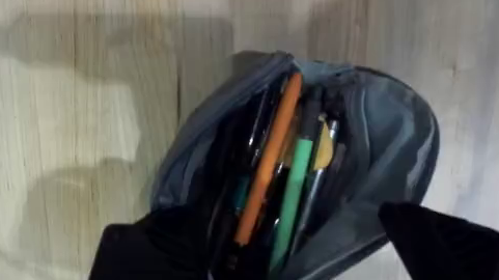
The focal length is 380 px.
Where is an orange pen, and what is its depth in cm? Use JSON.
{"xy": [293, 88], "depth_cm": 23.3}
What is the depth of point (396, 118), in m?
0.22
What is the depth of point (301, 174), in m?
0.24
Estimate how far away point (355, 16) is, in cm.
26.6
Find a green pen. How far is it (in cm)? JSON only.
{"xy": [309, 127], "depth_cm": 23.5}
